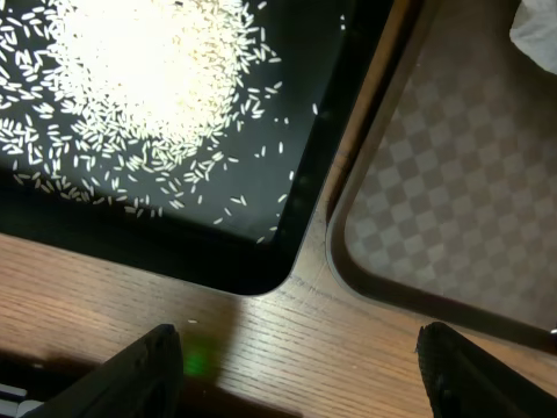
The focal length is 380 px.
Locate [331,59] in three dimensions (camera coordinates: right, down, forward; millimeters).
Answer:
(29, -82, 206)

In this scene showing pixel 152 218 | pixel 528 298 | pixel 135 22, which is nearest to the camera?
pixel 135 22

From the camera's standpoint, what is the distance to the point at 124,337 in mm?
267

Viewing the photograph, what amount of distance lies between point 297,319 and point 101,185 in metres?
0.153

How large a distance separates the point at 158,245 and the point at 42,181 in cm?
7.7

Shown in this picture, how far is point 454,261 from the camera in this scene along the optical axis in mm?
247

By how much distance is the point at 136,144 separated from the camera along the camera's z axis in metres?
0.220

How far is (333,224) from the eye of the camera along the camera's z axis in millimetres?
232

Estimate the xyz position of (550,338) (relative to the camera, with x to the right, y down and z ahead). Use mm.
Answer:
(201, 96, 266)

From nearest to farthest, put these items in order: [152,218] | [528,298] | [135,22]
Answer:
[135,22]
[152,218]
[528,298]

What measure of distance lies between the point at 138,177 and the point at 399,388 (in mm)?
244

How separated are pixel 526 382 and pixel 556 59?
0.219m

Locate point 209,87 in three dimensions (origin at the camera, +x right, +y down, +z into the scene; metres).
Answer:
(-0.038, -0.066, 0.209)

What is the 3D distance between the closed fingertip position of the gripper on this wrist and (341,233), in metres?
0.149

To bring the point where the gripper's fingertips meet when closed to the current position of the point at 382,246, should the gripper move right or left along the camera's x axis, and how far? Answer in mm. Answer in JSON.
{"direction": "right", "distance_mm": 64}

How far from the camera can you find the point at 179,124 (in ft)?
0.707

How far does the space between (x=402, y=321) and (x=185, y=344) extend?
0.155 m

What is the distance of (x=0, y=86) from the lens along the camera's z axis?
0.210 metres

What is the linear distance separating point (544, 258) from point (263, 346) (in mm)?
204

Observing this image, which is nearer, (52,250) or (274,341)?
(52,250)

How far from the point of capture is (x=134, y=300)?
0.257 meters

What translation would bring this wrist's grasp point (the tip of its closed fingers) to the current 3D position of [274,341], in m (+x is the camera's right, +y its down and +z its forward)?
(-0.007, 0.061, 0.174)

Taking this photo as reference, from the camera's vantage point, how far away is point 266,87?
0.688ft

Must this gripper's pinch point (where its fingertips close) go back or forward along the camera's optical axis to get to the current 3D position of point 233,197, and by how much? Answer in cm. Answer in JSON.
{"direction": "forward", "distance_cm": 13.6}

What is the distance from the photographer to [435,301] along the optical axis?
0.840 feet

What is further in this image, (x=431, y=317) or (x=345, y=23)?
(x=431, y=317)
